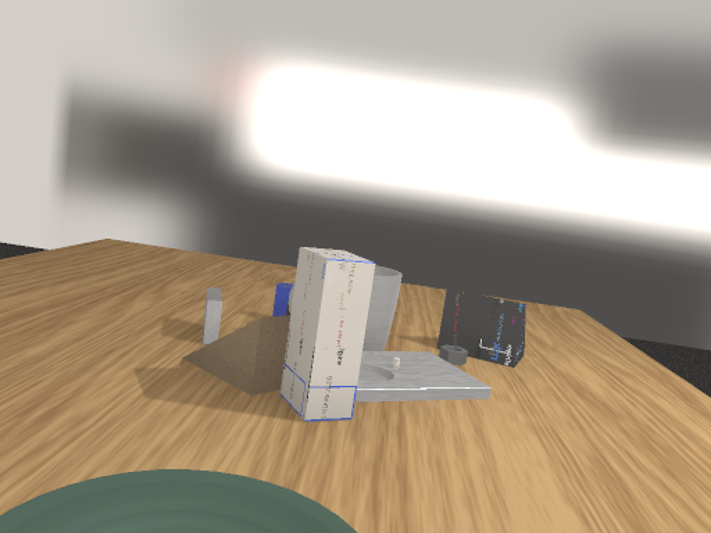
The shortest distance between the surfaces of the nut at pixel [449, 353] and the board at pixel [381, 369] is 1.7 centimetres.
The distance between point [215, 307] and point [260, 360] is 12.9 centimetres.
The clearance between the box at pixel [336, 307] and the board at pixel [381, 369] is 1.5 centimetres.
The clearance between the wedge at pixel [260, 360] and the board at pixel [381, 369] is 2.3 centimetres.
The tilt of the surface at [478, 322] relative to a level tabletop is 90 degrees.
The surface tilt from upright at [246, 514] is 69 degrees.
